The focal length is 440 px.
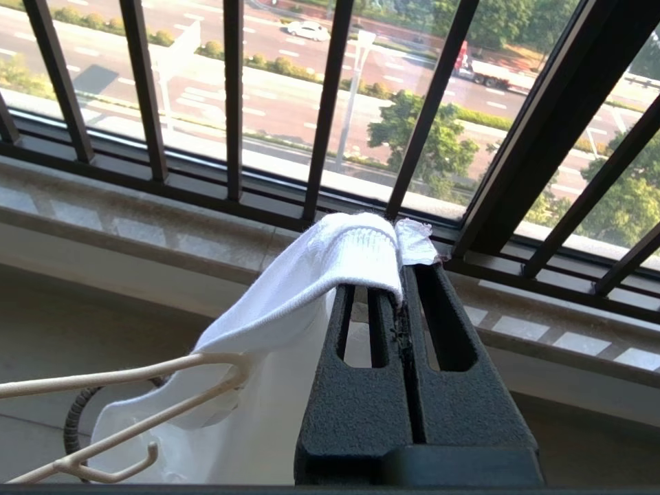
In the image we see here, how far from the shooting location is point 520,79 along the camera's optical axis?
22.70 inches

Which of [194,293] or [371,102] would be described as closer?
[371,102]

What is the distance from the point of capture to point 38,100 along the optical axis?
766 millimetres

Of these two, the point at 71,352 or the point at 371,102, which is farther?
the point at 71,352

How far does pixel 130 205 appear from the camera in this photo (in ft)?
2.580

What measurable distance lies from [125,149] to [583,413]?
1.001 metres

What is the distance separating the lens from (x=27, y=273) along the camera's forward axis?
0.906 meters

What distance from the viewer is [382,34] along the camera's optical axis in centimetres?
54.8

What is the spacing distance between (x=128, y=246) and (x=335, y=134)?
389 millimetres

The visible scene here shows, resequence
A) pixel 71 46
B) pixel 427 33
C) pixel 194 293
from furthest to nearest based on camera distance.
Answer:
pixel 194 293, pixel 71 46, pixel 427 33

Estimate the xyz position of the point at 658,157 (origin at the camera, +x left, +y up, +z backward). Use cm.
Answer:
(-45.3, 12.4, -58.8)

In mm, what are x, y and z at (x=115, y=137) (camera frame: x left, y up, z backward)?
(374, 191, -792)

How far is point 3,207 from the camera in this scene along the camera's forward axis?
752mm

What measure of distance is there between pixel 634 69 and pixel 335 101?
36.8 centimetres

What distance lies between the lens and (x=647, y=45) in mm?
495

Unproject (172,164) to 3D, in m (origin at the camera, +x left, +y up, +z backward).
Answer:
(0.269, 0.142, -0.775)

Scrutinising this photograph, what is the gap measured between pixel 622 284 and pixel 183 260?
74.1cm

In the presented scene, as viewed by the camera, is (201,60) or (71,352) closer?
(201,60)

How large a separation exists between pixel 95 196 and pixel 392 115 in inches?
20.82

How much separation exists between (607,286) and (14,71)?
3.318 feet

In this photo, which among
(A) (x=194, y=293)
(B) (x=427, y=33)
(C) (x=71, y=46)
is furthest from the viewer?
(A) (x=194, y=293)

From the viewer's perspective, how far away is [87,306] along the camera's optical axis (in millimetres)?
948

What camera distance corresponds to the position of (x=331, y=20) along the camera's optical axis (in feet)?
1.813
